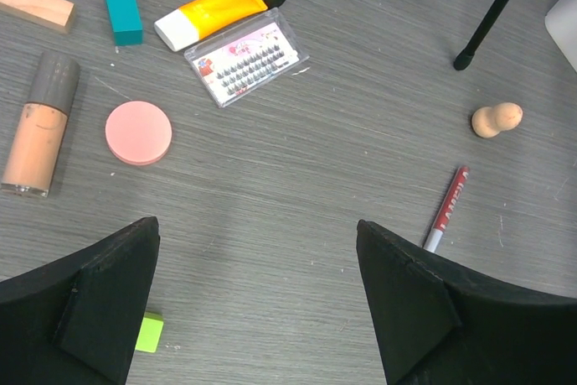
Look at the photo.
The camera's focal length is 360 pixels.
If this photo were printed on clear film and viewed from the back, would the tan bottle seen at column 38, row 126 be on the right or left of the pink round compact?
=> Right
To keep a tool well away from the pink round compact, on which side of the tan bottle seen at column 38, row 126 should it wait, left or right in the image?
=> Left
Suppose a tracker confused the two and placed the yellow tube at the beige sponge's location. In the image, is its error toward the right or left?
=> Right
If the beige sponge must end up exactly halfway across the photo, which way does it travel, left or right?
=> Left
